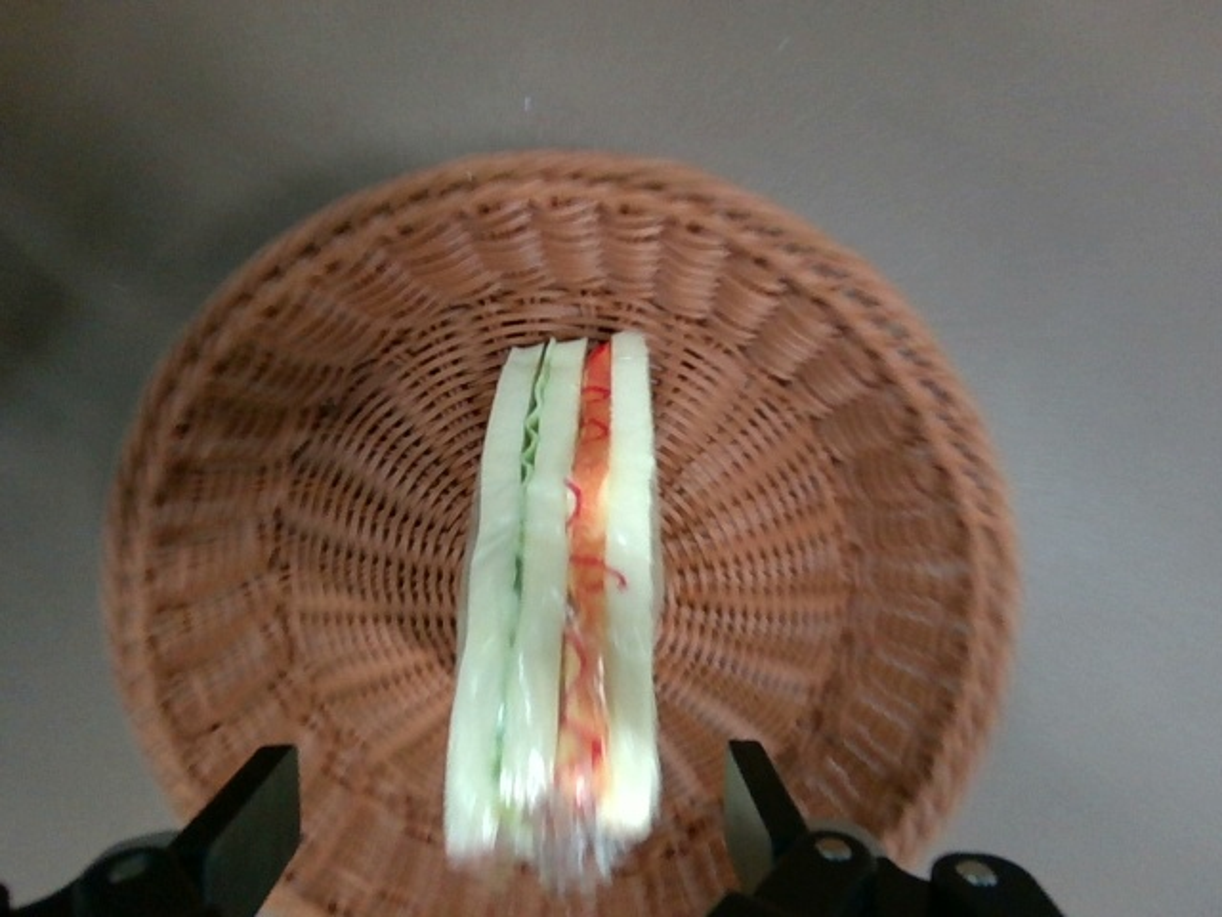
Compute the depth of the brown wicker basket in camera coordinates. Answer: 267 millimeters
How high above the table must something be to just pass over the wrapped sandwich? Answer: 120 millimeters
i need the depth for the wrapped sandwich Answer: 186 millimeters
